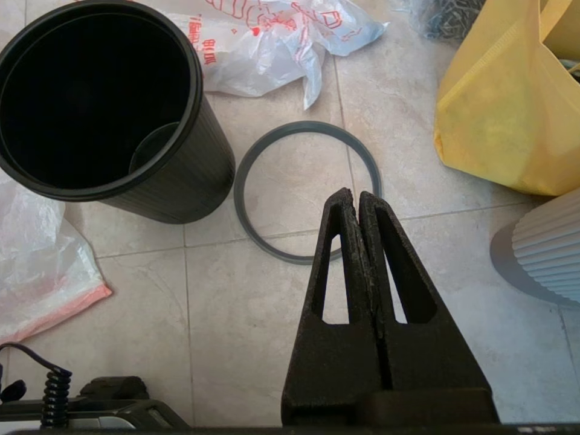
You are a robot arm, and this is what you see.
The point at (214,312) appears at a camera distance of 66.3 cm.
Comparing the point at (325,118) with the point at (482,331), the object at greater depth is the point at (325,118).
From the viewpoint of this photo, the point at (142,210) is 56.5 cm away.
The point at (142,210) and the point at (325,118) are 35.4 cm apart.
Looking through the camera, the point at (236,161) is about 71.6 cm away.
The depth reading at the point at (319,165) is 69.6 cm.
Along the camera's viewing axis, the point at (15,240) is 66.8 cm out.
